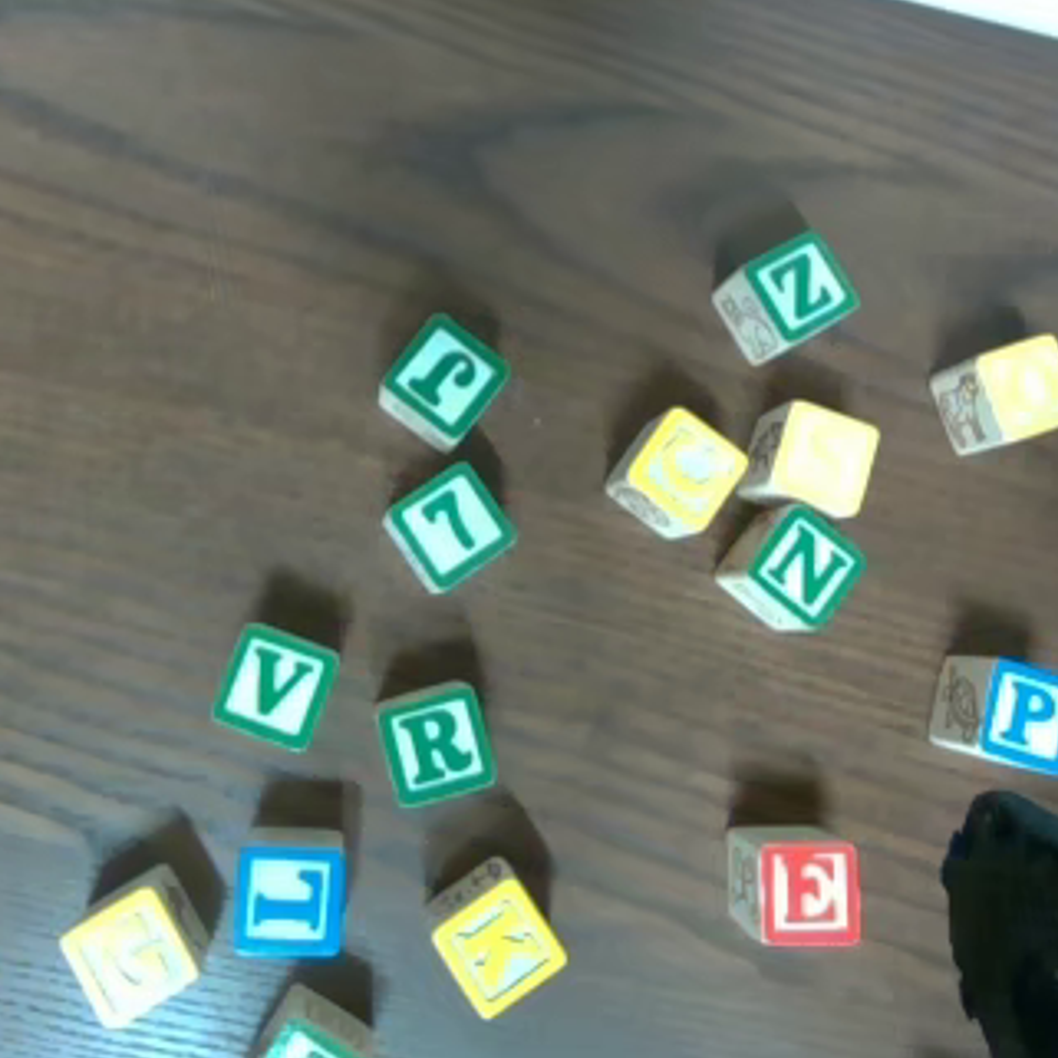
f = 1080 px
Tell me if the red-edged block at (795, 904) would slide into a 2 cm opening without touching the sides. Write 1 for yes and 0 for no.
0

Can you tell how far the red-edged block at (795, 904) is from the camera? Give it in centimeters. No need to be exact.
32

